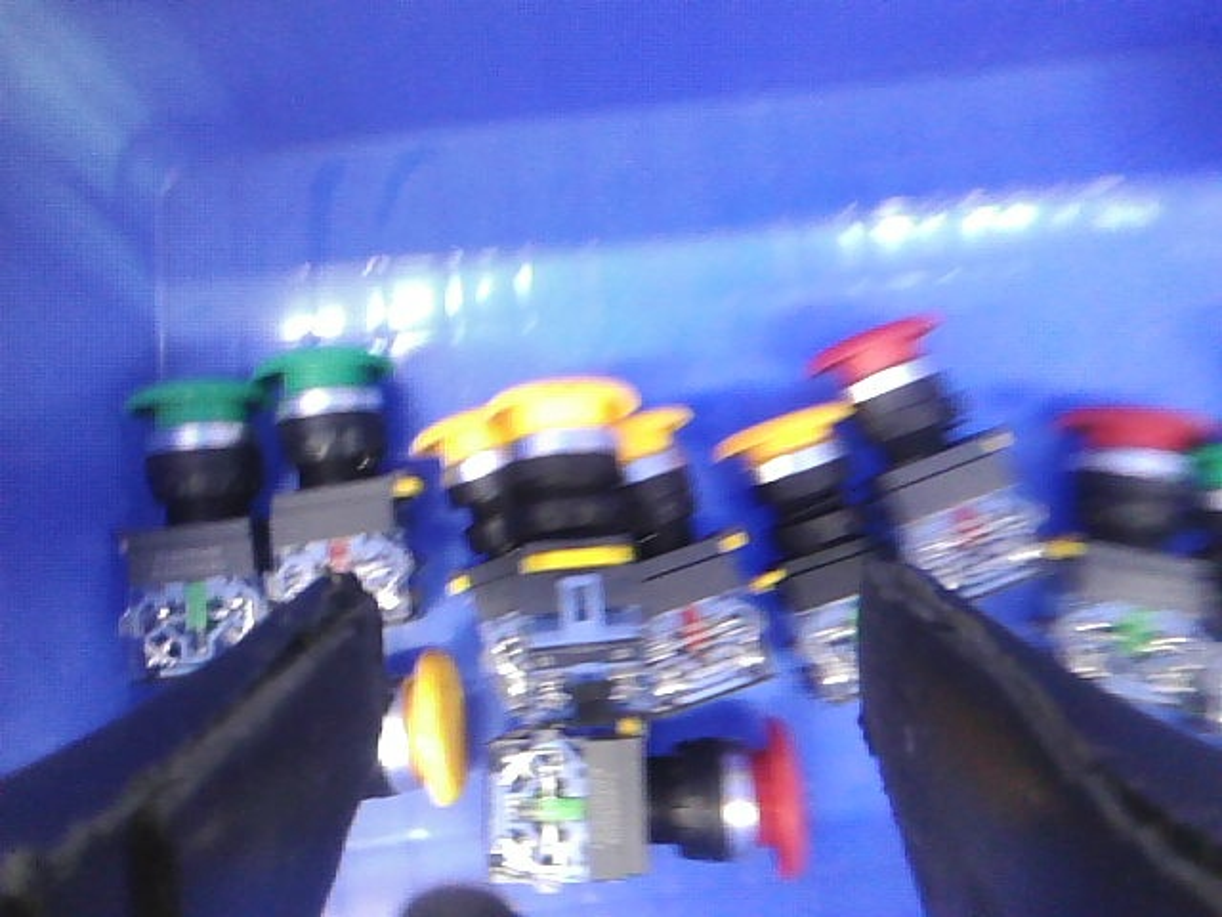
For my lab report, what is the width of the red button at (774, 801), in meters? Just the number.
0.013
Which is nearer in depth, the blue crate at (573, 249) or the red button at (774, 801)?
red button
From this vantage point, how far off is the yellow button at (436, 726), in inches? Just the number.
9.1
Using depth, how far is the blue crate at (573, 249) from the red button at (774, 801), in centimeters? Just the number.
16.8
